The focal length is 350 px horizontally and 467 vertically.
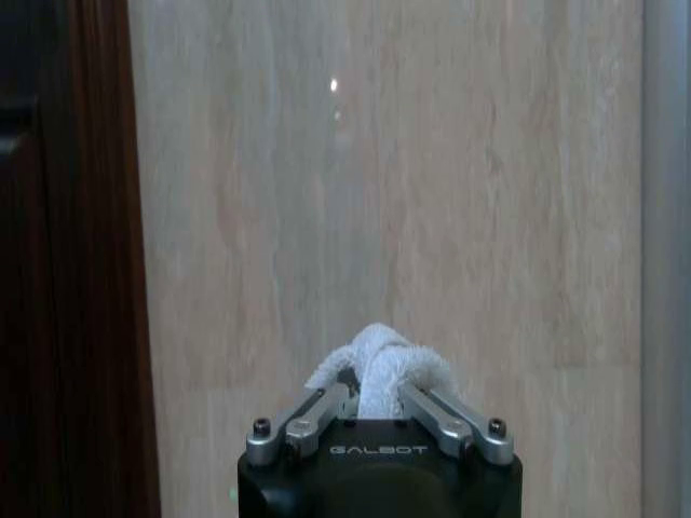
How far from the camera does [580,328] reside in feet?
1.26

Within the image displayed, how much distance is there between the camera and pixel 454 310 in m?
0.38

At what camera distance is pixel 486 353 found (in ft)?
1.26

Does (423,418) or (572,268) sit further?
(572,268)

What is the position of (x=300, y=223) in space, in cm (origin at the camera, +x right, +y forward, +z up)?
(-5.1, 37.9, 3.3)

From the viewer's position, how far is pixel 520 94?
376 millimetres

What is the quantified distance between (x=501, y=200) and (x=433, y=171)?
79 mm

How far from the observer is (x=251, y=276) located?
38.0 cm

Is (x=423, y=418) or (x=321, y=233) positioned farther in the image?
(x=321, y=233)

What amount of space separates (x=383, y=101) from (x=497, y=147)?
0.421 feet

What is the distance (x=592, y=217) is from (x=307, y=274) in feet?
1.04

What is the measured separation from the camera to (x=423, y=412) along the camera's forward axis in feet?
0.48

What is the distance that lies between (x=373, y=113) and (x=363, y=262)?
0.12m

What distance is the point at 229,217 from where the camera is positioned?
0.38 meters

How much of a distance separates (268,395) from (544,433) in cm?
30.8

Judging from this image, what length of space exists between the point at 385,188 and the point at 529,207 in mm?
158

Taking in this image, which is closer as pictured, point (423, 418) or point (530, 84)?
point (423, 418)

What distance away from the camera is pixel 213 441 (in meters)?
0.38

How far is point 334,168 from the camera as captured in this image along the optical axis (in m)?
0.38

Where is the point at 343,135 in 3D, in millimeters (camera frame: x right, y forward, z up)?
(-4, 376, 104)

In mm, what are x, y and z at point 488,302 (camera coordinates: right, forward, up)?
(155, 384, -31)
